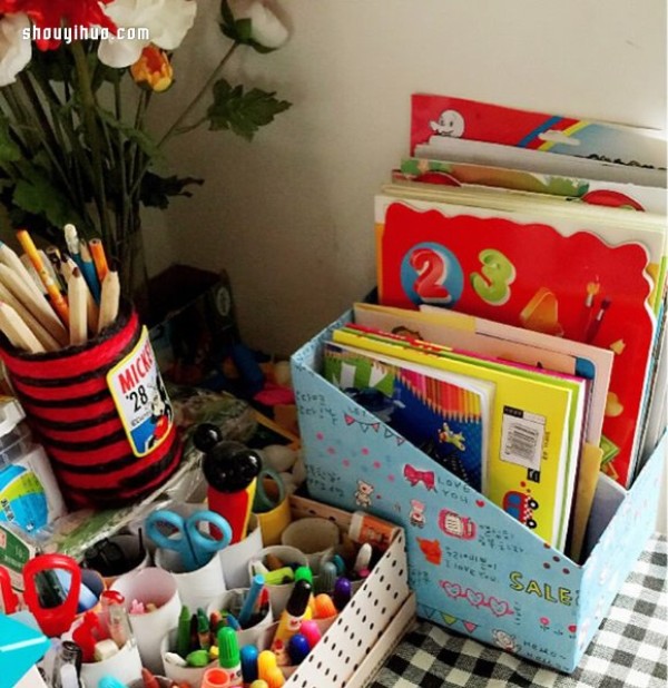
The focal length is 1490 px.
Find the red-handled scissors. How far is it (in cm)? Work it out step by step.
Position in the image: (51, 591)
Opposite edges: (48, 554), (56, 635)
Size in pixels = sqrt((56 - 48)^2 + (635 - 554)^2) = 81 px
True size: about 5.3 cm
Distance from the camera = focal length * true size / size in pixels = 1490 * 5.3 / 81 = 97.5 cm
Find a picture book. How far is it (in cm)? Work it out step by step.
Position in the image: (533, 283)
Opposite edges: (377, 200), (651, 347)
Size in pixels = sqrt((651 - 377)^2 + (347 - 200)^2) = 311 px
True size: about 22.3 cm
Distance from the camera = focal length * true size / size in pixels = 1490 * 22.3 / 311 = 106.8 cm
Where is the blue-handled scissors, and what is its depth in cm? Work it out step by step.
Position in the image: (189, 534)
Opposite edges: (146, 527), (228, 542)
Size in pixels = sqrt((228 - 146)^2 + (542 - 527)^2) = 83 px
True size: about 5.9 cm
Distance from the camera = focal length * true size / size in pixels = 1490 * 5.9 / 83 = 105.9 cm
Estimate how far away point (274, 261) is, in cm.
130.4
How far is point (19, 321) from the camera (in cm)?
99.6
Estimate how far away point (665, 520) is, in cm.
120.7
